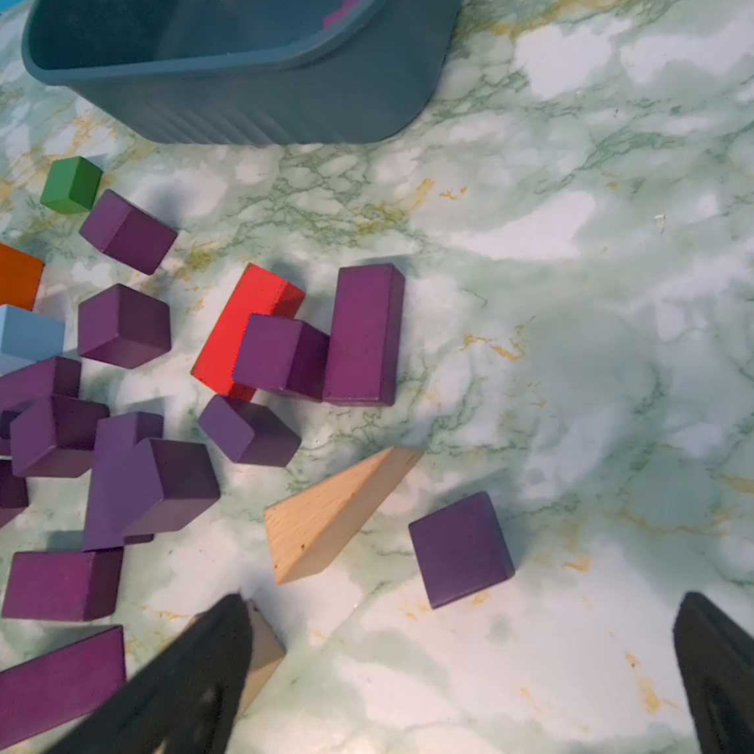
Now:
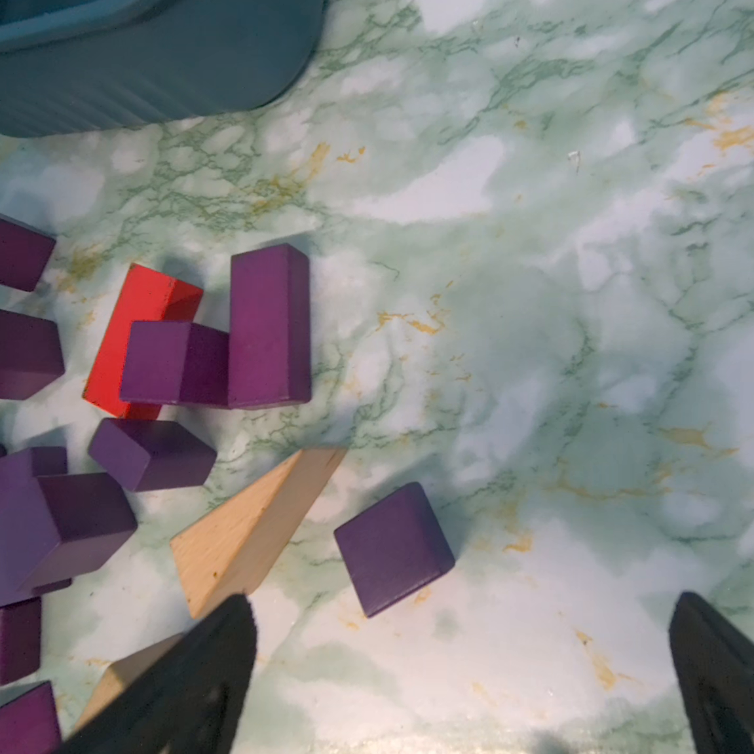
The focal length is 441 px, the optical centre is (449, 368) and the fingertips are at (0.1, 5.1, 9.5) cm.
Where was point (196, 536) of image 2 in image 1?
[289, 510]
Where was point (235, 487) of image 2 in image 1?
[316, 473]
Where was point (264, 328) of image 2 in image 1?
[363, 334]
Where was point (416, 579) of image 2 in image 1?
[479, 581]
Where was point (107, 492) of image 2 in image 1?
[198, 462]
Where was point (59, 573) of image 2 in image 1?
[148, 527]
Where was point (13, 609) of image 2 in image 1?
[103, 554]
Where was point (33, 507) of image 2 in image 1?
[141, 464]
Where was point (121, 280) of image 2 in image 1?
[236, 275]
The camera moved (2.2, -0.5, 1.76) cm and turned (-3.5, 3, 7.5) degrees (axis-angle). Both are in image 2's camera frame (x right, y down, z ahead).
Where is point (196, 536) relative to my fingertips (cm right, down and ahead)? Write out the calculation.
In image 1: (289, 510)
Lens distortion: small
With the camera's turn undone = (289, 510) rotated by (3.5, -3, -7.5) degrees = (284, 504)
Shift in x = 284 - 196 = 88 px
Pixels from centre = 284 - 449 = -165 px
Depth = (focal length * move right - pixels from centre * move ahead) / shift = (441 * 2.2 - (-165) * 1.76) / 88 = (970.2 - (-290.4)) / 88 = 1260.6 / 88 = 14.3 cm
Right of the camera ~ -8.3 cm
Down from the camera ~ 5.1 cm
From the fingertips = (right, down, depth) - fingertips = (-8.3, 5.1, 14.3) - (0.1, 5.1, 9.5) = (-8.4, 0.0, 4.8) cm
Would closing now pinch that exact spot? no
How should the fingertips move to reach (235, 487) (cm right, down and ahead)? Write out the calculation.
In image 1: (316, 473)
Lens distortion: small
With the camera's turn undone = (316, 473) rotated by (3.5, -3, -7.5) degrees = (306, 464)
Shift in x = 306 - 235 = 71 px
Pixels from centre = 306 - 449 = -143 px
Depth = (focal length * move right - pixels from centre * move ahead) / shift = (441 * 2.2 - (-143) * 1.76) / 71 = (970.2 - (-251.68)) / 71 = 1221.88 / 71 = 17.2 cm
Right of the camera ~ -8.4 cm
Down from the camera ~ 4.4 cm
From the fingertips = (right, down, depth) - fingertips = (-8.4, 4.4, 17.2) - (0.1, 5.1, 9.5) = (-8.5, -0.7, 7.7) cm
Would closing now pinch that exact spot? no
